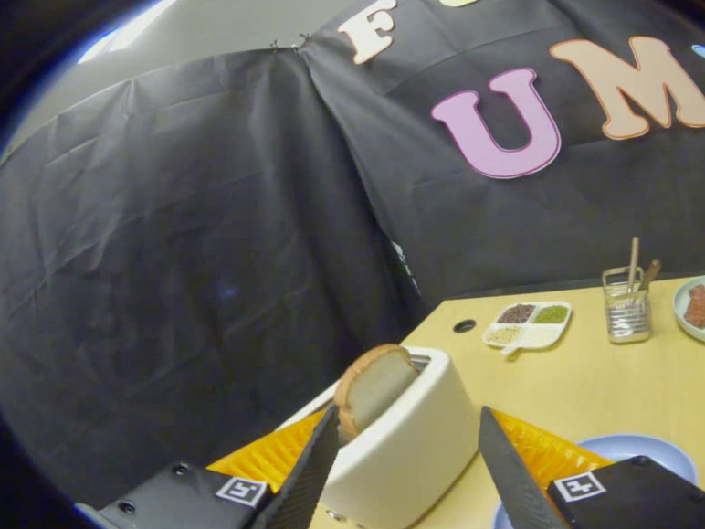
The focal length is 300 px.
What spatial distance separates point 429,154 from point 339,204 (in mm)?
326

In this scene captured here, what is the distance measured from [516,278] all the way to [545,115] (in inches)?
20.72

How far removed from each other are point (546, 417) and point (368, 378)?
0.867 feet

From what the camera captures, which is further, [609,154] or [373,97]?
[373,97]

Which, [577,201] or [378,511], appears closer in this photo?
[378,511]

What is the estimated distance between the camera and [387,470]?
20.4 centimetres

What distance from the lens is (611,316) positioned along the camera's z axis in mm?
333

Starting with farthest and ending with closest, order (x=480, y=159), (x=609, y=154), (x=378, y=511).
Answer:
(x=480, y=159), (x=609, y=154), (x=378, y=511)

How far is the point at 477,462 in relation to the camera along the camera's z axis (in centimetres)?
26.9

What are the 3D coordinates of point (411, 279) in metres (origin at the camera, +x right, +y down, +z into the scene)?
(0.202, 0.057, 1.018)

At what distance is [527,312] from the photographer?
21.20 inches

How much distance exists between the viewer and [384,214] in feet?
3.264

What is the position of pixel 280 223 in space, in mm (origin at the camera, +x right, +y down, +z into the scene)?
(-205, -134, 827)

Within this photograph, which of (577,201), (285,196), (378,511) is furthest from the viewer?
(285,196)

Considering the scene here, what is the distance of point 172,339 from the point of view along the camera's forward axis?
59.5 centimetres

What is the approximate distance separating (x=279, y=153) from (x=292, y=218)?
0.255 meters

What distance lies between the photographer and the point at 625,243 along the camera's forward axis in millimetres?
495

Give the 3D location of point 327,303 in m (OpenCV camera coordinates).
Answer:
(-0.074, 0.127, 0.854)

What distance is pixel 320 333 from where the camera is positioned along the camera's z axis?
81.4cm

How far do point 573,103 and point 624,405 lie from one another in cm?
72.1

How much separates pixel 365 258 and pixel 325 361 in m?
0.382

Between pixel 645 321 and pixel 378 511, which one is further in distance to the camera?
pixel 645 321

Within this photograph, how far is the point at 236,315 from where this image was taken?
70.4cm
